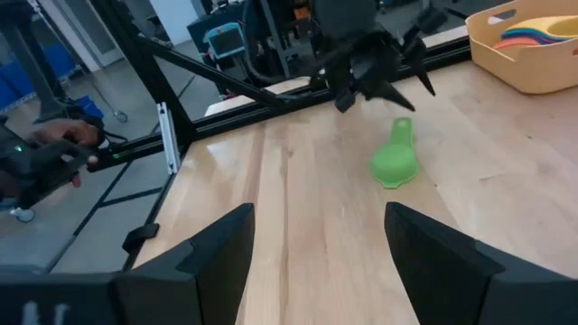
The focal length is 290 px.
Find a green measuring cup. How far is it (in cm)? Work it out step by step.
Pixel: (394, 166)
Edge pixels: (384, 145), (418, 166)
Span in the image = sqrt((418 - 384)^2 + (166 - 145)^2) = 40 px
Actual span ≈ 4.9 cm
Depth = focal length * actual span / span in the image = 290 * 4.9 / 40 = 35.5 cm
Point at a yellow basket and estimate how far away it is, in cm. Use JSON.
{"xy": [536, 68], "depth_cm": 38.9}
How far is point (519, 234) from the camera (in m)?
0.27
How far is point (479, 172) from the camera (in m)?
0.34
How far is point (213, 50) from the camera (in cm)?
245.0
